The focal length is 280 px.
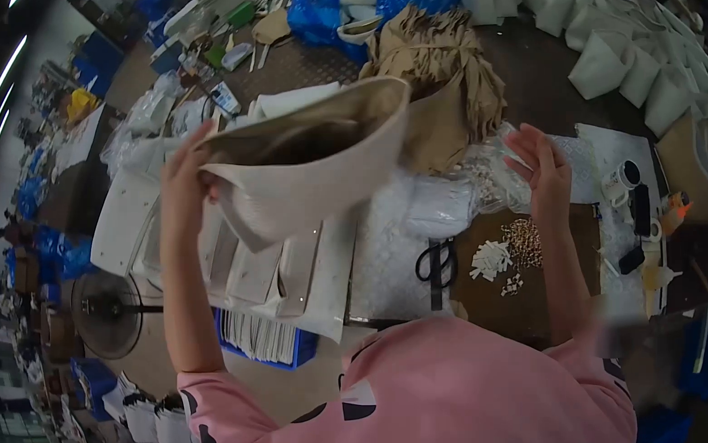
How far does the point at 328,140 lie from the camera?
1.403 feet

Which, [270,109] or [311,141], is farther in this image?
[270,109]

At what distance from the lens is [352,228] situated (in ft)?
2.466

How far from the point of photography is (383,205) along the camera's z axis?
2.471 feet

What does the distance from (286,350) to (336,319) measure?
69.2cm

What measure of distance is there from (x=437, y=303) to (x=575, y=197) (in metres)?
0.529

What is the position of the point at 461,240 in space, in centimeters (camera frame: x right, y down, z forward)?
(27.3, 4.9, 67.4)

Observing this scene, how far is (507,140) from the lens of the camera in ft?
1.049

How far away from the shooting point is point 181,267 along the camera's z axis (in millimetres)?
273

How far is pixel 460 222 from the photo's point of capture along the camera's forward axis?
652mm

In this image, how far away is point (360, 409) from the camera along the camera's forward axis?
24.1cm

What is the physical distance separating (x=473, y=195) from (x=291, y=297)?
0.532 meters

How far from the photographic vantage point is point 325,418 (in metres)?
0.239

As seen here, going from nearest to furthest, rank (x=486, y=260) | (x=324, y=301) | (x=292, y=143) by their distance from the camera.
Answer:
(x=292, y=143), (x=486, y=260), (x=324, y=301)

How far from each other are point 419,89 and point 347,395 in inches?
24.81

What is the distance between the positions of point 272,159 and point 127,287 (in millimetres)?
1483

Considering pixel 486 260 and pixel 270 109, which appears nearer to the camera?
pixel 486 260

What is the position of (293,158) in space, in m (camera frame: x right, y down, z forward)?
(-0.095, -0.099, 0.428)

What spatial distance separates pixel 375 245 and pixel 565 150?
2.158 ft

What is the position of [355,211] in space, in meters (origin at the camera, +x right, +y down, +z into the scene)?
(0.004, -0.028, 0.761)

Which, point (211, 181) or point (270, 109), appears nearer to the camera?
point (211, 181)

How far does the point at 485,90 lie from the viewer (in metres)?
0.558

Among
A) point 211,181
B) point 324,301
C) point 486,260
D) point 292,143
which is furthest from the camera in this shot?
point 324,301
